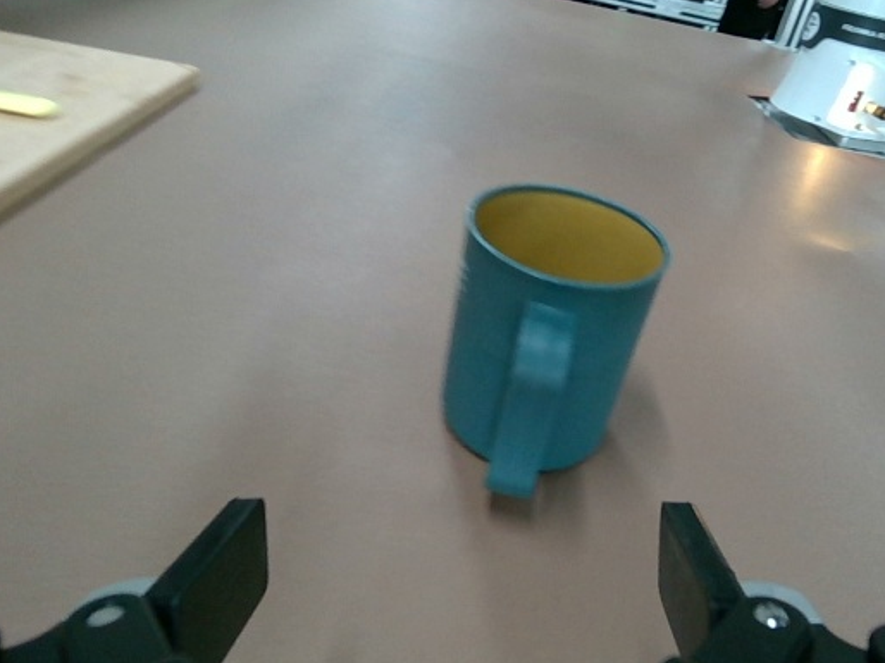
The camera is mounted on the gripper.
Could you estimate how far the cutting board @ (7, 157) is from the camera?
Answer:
0.382 m
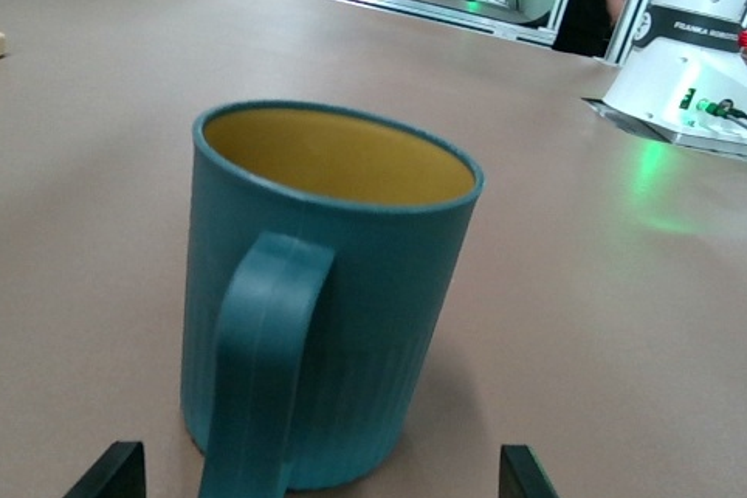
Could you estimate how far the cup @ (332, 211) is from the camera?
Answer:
0.130 m
